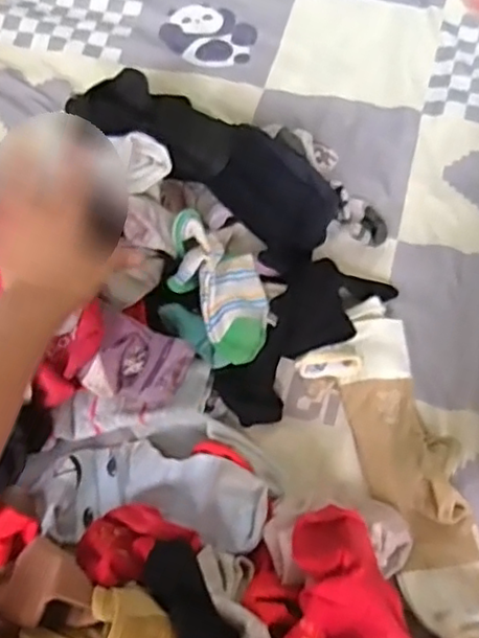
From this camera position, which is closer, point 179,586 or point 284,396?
point 179,586

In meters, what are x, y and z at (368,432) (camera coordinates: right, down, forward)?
(0.113, 0.100, 0.566)

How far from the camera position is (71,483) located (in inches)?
21.11

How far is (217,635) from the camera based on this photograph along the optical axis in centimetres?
43.2

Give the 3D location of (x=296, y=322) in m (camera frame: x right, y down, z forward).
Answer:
(0.050, 0.004, 0.576)

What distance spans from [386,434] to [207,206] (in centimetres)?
30.1

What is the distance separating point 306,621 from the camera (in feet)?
1.392

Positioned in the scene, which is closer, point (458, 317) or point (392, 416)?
point (392, 416)

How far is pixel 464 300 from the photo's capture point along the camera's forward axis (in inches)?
25.31

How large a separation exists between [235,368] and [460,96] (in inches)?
17.11

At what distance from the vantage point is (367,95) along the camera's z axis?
779mm

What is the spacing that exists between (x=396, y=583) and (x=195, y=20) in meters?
0.703

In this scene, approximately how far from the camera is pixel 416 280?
666 millimetres

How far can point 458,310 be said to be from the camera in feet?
2.099

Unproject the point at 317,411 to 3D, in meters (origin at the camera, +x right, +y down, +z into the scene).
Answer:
(0.072, 0.086, 0.595)

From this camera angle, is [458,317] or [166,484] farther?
[458,317]

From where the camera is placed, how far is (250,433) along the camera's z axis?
22.72 inches

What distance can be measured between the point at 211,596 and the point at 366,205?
43.0cm

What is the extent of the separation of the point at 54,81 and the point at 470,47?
1.667ft

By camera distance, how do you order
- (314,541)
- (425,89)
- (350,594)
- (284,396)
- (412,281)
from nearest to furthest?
(350,594)
(314,541)
(284,396)
(412,281)
(425,89)

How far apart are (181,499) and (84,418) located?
120mm

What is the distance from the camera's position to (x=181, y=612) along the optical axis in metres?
0.433

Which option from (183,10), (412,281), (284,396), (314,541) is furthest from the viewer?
(183,10)
